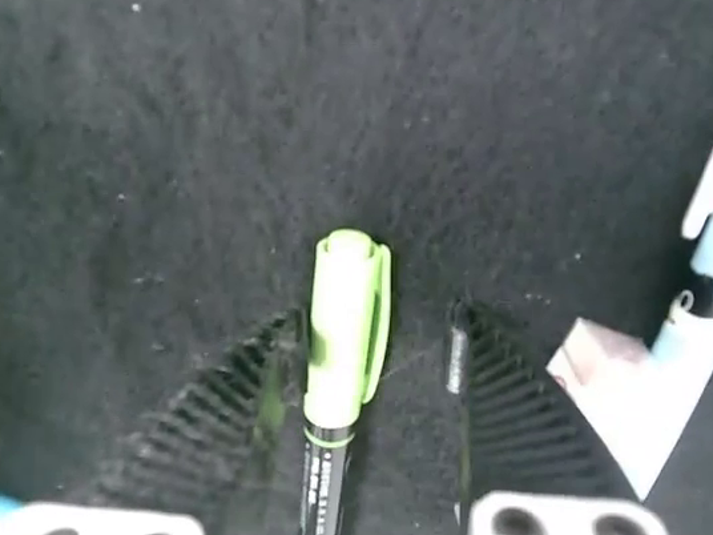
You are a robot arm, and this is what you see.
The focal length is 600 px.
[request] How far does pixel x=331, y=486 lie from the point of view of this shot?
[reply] Roughly 136 millimetres
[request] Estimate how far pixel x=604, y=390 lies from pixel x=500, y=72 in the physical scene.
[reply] Roughly 66 millimetres
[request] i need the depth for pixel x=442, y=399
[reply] Roughly 137 millimetres
